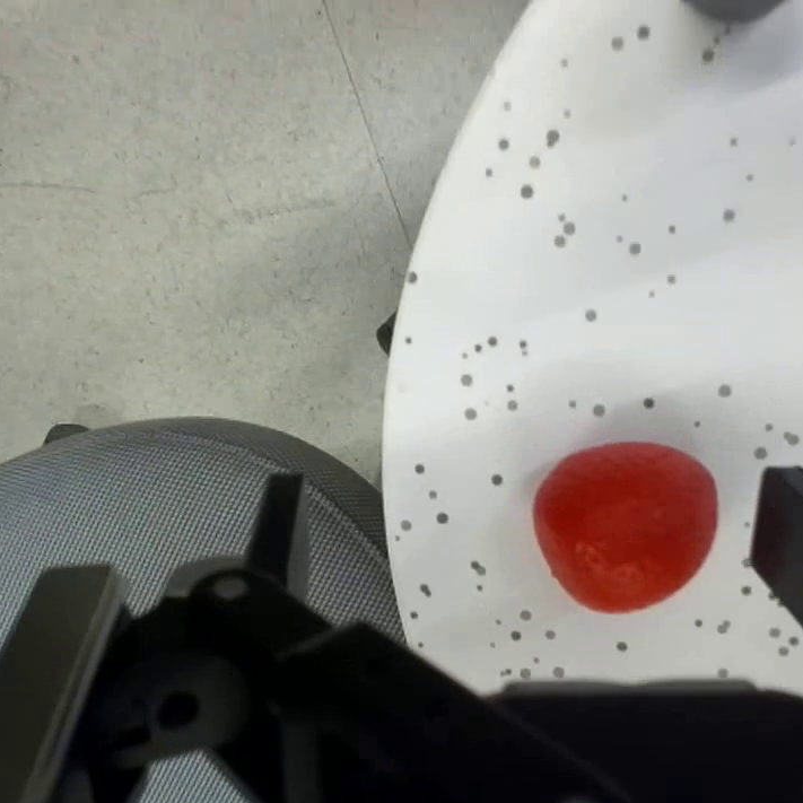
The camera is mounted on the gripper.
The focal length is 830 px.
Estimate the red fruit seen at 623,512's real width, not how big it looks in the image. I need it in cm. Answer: Around 4.4 centimeters.
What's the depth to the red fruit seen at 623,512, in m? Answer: Around 0.200 meters.
